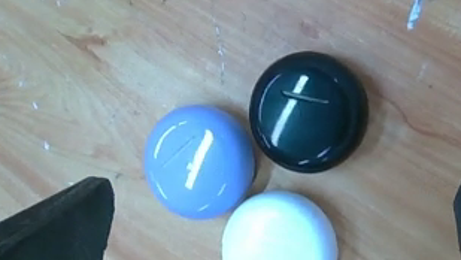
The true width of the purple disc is 0.05 meters.
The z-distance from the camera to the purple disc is 0.24 meters.
